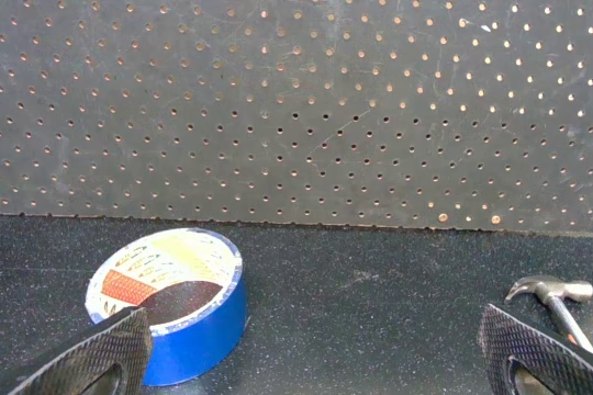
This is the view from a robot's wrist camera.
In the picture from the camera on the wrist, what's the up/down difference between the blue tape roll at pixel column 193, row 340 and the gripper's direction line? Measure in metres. 0.091 m down.
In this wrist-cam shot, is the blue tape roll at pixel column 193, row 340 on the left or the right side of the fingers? Left.
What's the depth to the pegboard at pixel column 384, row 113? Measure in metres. 0.301 m.
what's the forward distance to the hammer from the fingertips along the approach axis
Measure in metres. 0.138 m.
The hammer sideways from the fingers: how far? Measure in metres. 0.175 m to the right.
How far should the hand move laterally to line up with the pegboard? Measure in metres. 0.054 m to the right.
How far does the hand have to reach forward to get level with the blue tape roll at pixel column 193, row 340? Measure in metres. 0.066 m.
